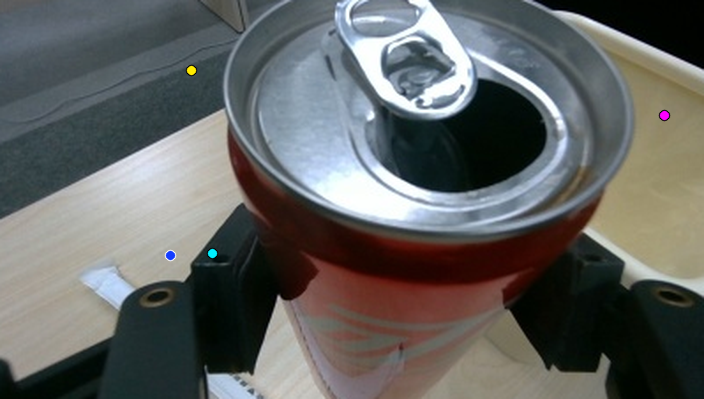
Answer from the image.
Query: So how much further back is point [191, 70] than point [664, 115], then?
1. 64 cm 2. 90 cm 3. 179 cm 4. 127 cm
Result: 4
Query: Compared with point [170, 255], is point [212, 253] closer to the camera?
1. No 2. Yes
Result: 2
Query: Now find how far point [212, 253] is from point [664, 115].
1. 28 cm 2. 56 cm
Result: 1
